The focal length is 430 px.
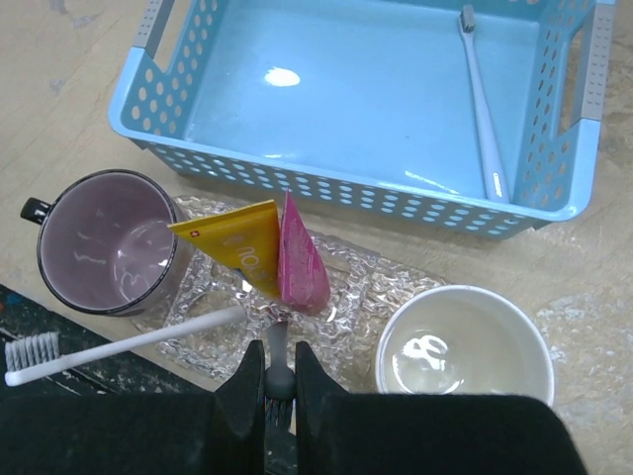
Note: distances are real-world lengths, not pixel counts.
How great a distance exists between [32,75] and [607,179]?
1.640ft

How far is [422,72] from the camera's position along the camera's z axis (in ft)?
1.176

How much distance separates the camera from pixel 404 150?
0.342 meters

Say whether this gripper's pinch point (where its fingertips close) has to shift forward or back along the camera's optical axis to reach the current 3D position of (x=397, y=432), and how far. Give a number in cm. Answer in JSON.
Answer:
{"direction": "back", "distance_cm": 11.3}

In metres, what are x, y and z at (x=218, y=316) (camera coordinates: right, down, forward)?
(-0.053, 0.042, 0.228)

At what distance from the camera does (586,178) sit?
24.5cm

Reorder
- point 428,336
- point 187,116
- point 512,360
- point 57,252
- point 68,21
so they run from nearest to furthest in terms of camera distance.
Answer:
point 512,360 < point 57,252 < point 428,336 < point 187,116 < point 68,21

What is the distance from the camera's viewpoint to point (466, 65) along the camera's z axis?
0.358 m

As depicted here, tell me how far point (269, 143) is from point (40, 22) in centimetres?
27.3

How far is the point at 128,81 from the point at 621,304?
370 mm

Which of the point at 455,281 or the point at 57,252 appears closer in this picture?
the point at 57,252

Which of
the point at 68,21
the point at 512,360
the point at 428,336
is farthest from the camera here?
the point at 68,21

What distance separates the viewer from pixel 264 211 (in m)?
0.181

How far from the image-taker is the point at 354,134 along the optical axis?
13.73 inches

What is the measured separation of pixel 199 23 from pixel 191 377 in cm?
28.5

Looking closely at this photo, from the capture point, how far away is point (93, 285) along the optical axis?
0.914 feet

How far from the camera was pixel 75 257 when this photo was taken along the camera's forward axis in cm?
27.0

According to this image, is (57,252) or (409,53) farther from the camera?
(409,53)

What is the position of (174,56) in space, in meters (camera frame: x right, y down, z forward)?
(-0.110, -0.139, 0.325)

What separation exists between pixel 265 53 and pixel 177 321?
0.252 metres

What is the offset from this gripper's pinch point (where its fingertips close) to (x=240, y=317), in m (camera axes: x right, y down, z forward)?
(-0.030, 0.006, 0.089)

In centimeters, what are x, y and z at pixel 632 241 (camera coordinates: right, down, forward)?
(22.4, 0.3, 31.7)

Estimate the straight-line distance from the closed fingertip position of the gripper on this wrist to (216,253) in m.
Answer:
0.080

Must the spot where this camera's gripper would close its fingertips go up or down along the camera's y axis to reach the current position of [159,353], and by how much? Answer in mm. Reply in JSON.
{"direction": "down", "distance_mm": 50}

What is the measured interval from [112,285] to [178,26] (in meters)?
0.247

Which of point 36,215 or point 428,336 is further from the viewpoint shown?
point 428,336

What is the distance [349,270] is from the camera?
0.239 metres
